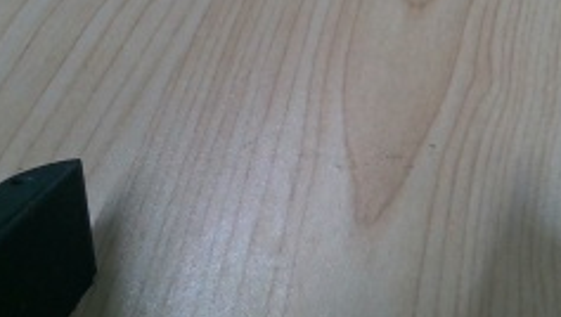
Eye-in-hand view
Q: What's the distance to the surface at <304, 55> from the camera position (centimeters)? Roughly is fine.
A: 15
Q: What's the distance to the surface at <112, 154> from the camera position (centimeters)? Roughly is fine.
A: 14
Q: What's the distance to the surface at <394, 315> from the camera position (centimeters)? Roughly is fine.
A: 12
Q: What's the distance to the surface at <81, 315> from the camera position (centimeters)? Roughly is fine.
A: 10
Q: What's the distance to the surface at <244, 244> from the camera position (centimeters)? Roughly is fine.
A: 13
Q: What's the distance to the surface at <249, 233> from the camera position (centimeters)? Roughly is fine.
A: 13
